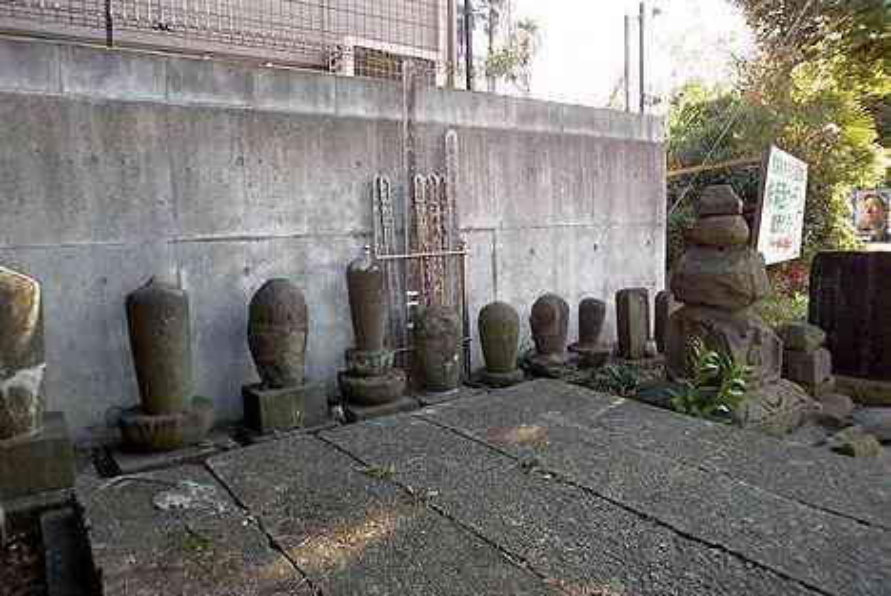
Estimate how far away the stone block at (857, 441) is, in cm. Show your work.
Endpoints: (826, 439), (881, 449)
Actual span ≈ 35.7 cm
Span in pixels = sqrt((881 - 826)^2 + (449 - 439)^2) = 56 px
Focal length ≈ 610 px
Depth = focal length * actual span / span in pixels = 610 * 35.7 / 56 = 388.9 cm
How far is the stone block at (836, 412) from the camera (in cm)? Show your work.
Endpoints: (818, 410), (854, 410)
Actual span ≈ 27.5 cm
Span in pixels = 854 - 818 = 36 px
Depth = focal length * actual span / span in pixels = 610 * 27.5 / 36 = 466.0 cm
